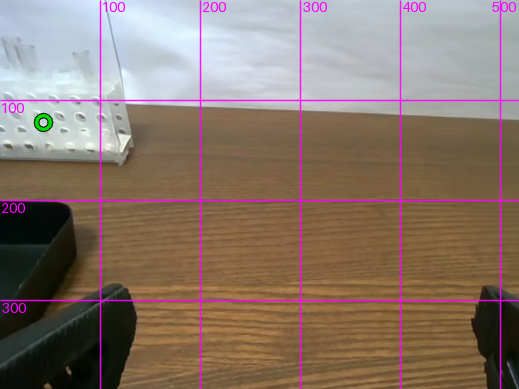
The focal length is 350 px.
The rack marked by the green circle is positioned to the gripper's left.
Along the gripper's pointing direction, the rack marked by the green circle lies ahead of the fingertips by 29.0 centimeters.
